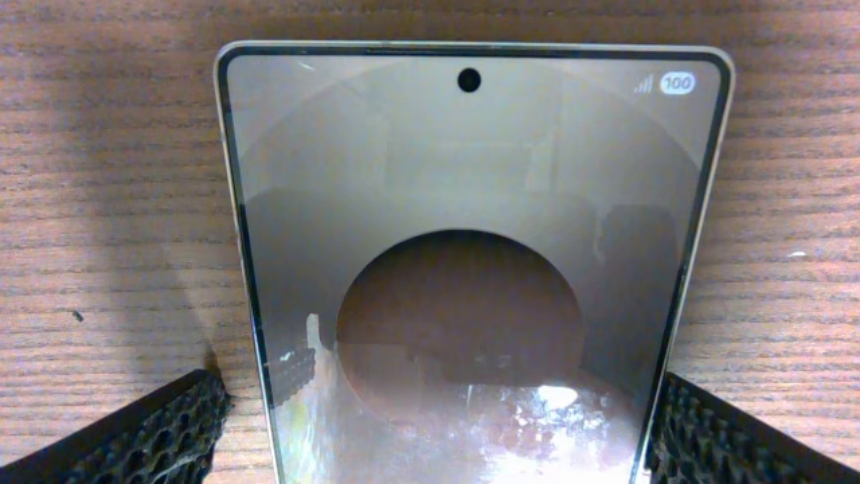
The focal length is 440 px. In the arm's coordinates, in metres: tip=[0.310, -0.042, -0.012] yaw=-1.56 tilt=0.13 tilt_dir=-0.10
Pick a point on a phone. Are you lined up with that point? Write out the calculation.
Phone: at (470, 179)
Going straight down, the gripper lands at: (428, 397)
Gap right in the picture ≈ 0.007 m
Gap up in the picture ≈ 0.049 m
Picture right, in the arm's axes = (cos(yaw), sin(yaw)) = (cos(-1.56), sin(-1.56)) = (0.011, -1.000)
Picture up, in the arm's axes = (-sin(yaw), cos(yaw)) = (1.000, 0.011)
Move = gap right × picture right + gap up × picture up = 0.007 × (0.011, -1.000) + 0.049 × (1.000, 0.011) = (0.049, -0.006) m
Target = tip + move = (0.310, -0.042) + (0.049, -0.006) = (0.359, -0.048) m
Distance to move = √(0.049² + (-0.006)²) = 0.049 m
Lined up (within 0.02 m)? 0.049 ≥ 0.02, so no
